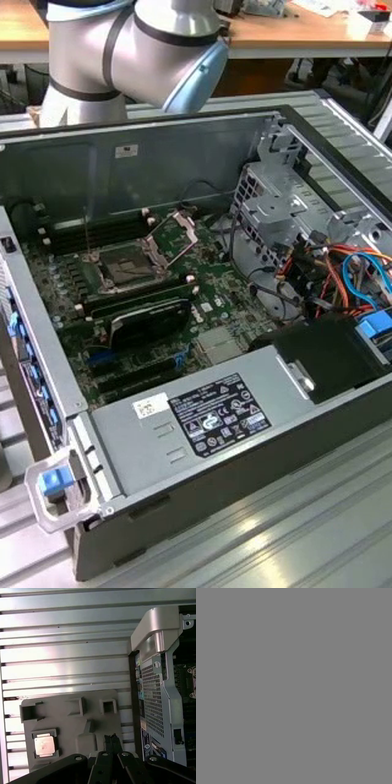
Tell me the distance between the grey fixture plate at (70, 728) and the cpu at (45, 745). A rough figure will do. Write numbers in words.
sixty-two millimetres
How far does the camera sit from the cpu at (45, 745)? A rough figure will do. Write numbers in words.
three hundred fifty millimetres
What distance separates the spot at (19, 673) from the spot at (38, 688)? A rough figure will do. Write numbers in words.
fifty-seven millimetres
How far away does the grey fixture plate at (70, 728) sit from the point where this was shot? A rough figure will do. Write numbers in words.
three hundred sixty-four millimetres
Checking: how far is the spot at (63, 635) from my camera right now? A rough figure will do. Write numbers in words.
three hundred seventy-nine millimetres
